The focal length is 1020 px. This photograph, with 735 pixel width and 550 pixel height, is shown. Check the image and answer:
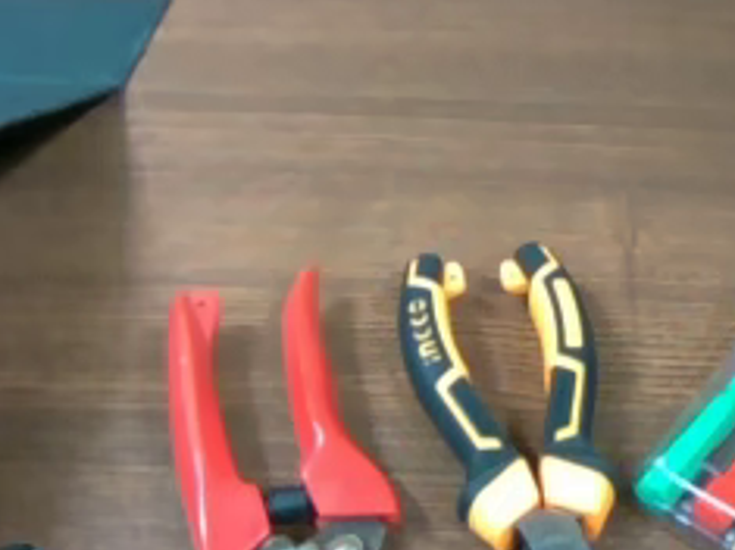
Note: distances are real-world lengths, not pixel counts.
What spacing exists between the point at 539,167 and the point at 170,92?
0.517ft

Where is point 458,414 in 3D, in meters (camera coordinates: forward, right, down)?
(0.278, 0.025, 0.038)

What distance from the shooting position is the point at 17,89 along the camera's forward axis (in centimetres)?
43.9

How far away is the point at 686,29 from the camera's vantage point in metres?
0.452

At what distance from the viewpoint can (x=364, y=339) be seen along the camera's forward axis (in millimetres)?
328

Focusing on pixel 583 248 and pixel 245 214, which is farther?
pixel 245 214

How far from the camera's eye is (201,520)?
0.266 metres

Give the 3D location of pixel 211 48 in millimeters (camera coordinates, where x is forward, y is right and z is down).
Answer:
(460, -66, -99)

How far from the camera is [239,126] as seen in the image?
1.362 feet

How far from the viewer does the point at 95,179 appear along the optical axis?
0.397m

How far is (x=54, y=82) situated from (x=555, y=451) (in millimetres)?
278

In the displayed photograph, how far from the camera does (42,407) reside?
317 millimetres

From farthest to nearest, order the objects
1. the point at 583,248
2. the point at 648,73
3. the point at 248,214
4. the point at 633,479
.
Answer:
the point at 648,73 > the point at 248,214 > the point at 583,248 > the point at 633,479

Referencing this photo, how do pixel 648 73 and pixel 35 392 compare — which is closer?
pixel 35 392

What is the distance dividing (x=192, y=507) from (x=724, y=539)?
136 millimetres

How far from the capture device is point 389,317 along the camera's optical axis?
334 millimetres

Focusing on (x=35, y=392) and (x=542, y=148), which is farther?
(x=542, y=148)

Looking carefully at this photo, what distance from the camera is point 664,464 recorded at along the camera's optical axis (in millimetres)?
266

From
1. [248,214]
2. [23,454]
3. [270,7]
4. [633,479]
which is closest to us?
[633,479]

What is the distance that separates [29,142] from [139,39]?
7.9 cm

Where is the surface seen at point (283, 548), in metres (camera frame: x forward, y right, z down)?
(0.260, -0.019, 0.067)

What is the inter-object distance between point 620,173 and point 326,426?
0.538 feet

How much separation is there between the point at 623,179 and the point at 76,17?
26.2cm
